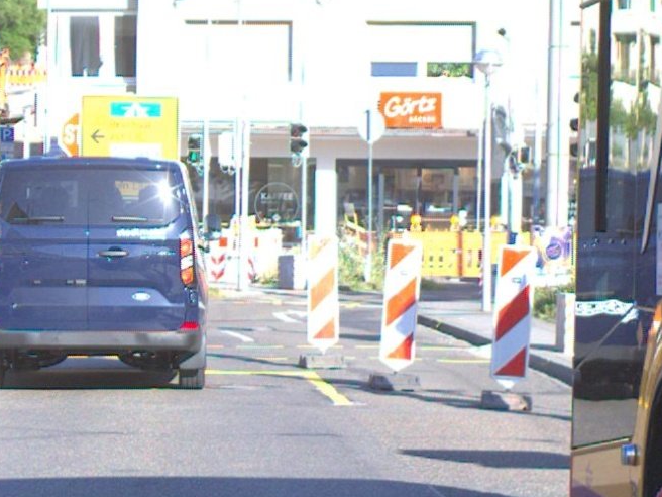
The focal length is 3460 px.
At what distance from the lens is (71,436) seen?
916 inches

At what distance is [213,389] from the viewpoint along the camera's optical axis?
28947 mm

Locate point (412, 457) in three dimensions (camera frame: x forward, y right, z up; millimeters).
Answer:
(21605, 506, -1290)

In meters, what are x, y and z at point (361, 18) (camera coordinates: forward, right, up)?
(78.94, 0.70, 5.19)

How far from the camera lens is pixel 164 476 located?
20.1 metres

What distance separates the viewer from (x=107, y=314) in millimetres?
28433

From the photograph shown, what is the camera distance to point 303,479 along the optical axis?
19.8 meters

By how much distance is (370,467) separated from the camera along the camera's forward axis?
2074cm

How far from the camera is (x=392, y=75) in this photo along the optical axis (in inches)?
3106

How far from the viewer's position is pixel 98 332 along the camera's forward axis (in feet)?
93.2

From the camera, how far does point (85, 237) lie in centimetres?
2844
